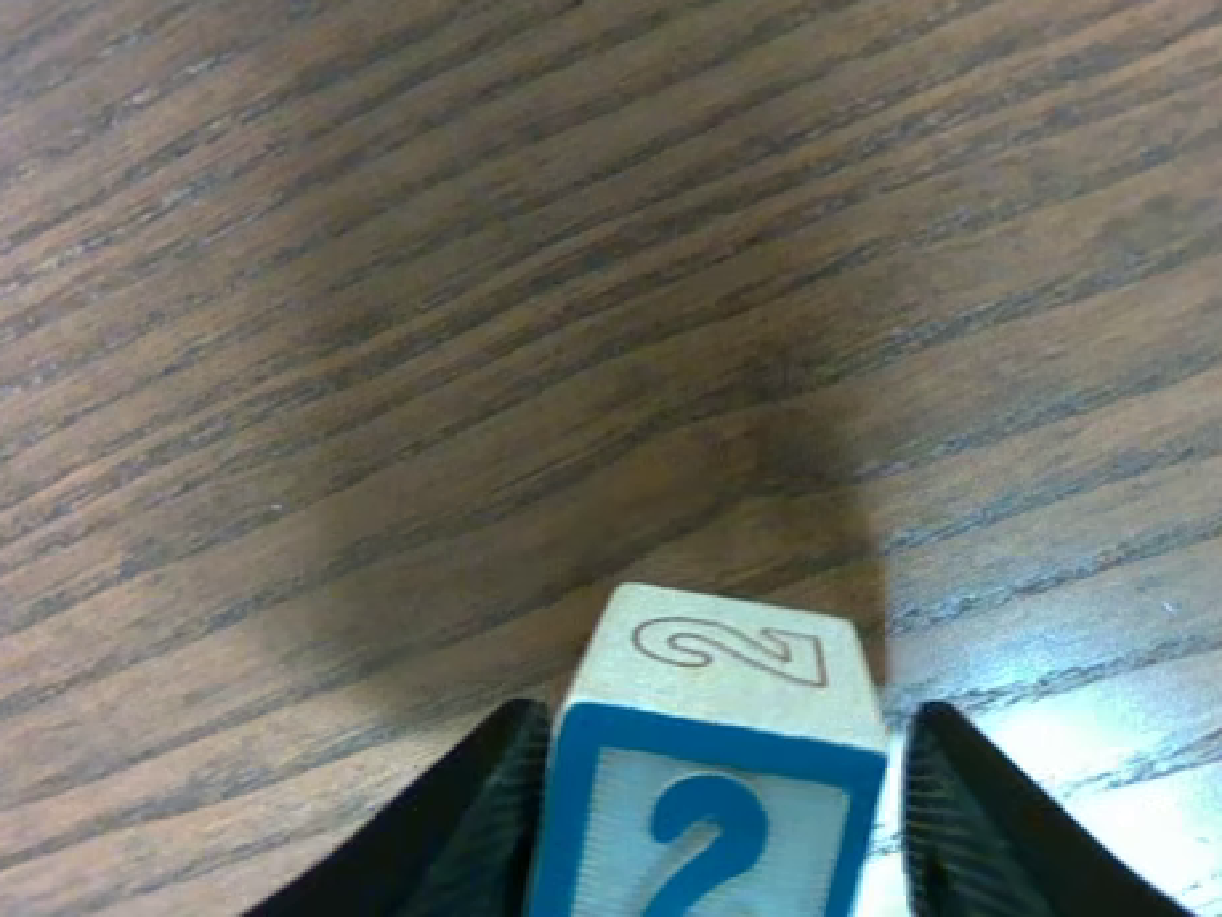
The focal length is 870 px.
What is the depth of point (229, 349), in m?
0.101
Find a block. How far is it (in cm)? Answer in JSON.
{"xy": [718, 753], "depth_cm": 7.4}
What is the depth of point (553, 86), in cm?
9.5
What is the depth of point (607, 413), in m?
0.101
